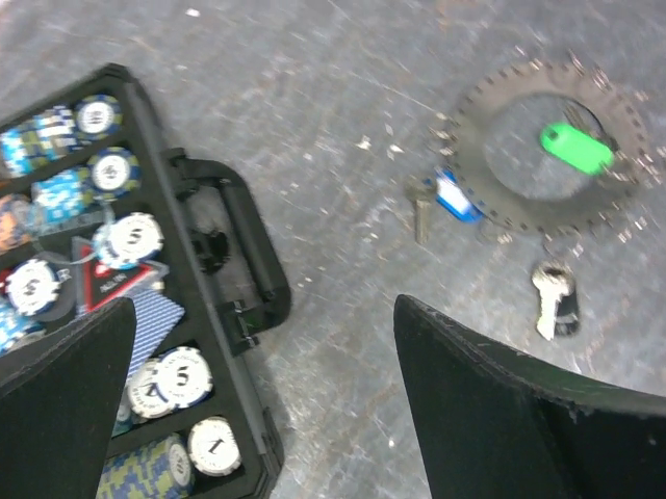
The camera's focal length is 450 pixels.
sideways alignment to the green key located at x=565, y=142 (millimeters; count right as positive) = +221
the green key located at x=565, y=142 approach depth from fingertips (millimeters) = 187
